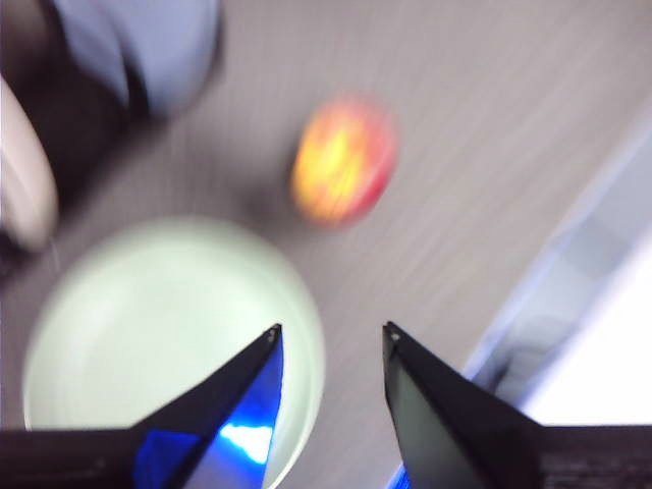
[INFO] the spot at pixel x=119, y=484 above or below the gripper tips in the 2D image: below
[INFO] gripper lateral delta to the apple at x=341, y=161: 5mm to the right
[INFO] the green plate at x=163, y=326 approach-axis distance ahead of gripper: 192mm
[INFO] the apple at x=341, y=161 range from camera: 312mm
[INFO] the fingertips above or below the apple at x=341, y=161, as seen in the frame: below
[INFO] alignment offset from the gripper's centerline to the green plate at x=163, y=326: 125mm to the left and 104mm down
